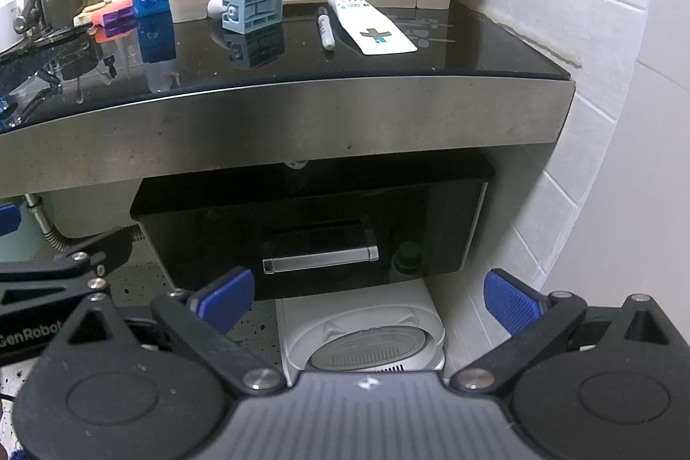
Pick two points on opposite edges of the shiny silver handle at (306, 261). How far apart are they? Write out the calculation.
True span ~ 14.2 cm
Edges: (263, 267), (378, 252)
Span in the image = sqrt((378 - 263)**2 + (267 - 252)**2) = 116 px
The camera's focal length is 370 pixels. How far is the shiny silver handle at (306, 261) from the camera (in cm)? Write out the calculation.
Distance from the camera = focal length * true span / span in the image = 370 * 14.2 / 116 = 45.3 cm
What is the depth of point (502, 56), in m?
0.31
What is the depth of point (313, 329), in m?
0.57
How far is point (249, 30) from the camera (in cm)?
32.9
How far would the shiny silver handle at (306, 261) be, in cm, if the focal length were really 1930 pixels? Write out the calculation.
Distance from the camera = focal length * true span / span in the image = 1930 * 14.2 / 116 = 236.3 cm
